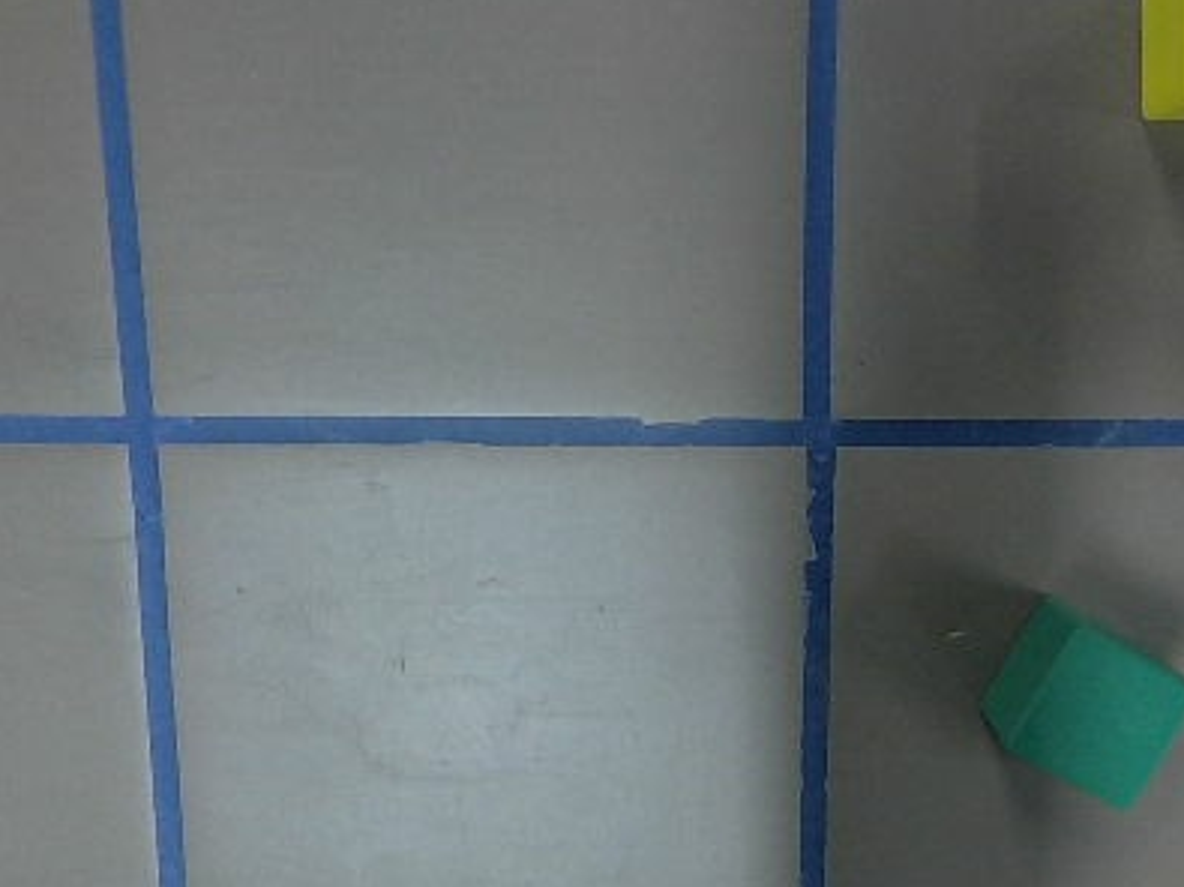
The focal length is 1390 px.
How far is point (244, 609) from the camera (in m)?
0.503
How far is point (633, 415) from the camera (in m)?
0.492
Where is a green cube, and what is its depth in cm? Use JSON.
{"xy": [1080, 705], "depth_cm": 45.9}
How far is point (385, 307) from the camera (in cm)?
48.3
